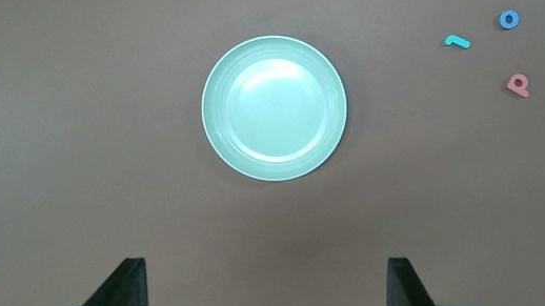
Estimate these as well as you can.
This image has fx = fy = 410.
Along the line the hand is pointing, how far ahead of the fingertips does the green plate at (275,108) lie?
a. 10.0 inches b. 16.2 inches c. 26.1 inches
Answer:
b.
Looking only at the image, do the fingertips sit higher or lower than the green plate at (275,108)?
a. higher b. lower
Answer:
b.
